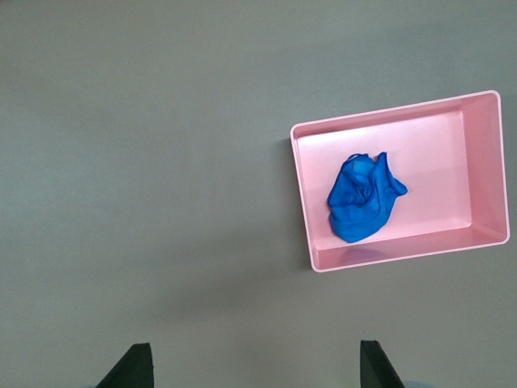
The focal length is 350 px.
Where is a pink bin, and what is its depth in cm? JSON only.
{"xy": [442, 145], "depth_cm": 63.3}
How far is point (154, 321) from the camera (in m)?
0.717
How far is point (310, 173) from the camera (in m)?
0.653
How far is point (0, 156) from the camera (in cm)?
67.4
